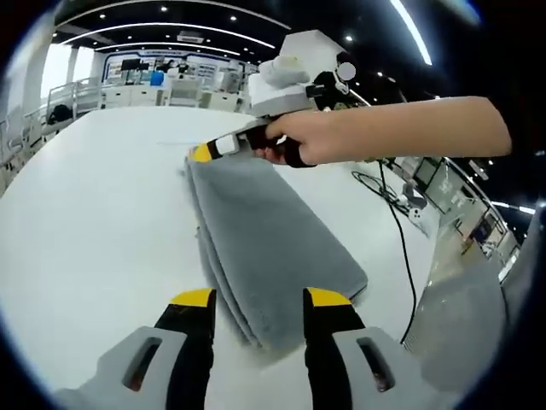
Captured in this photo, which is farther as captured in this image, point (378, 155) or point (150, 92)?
point (150, 92)

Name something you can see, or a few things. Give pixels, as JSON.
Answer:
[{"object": "white table", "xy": [78, 214]}, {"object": "grey towel", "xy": [269, 238]}]

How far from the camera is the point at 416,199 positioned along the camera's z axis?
2.038ft

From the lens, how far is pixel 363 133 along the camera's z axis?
14.3 cm

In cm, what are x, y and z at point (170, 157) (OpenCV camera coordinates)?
(-20.6, -10.6, 33.6)

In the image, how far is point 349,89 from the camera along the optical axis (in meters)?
1.366

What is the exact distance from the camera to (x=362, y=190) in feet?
1.857

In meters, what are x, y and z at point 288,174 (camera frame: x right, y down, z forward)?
(0.053, -0.082, 0.444)

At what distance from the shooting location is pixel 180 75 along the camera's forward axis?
2.246 metres

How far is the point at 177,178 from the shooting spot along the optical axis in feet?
0.941

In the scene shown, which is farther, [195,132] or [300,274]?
[195,132]

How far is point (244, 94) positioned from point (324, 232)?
318.2cm

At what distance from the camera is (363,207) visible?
1.473 feet

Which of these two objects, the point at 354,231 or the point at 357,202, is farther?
the point at 357,202

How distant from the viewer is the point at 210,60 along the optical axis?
4594mm

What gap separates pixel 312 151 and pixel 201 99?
2.772 meters

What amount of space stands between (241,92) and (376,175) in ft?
9.388

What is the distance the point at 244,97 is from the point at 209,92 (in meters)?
0.603
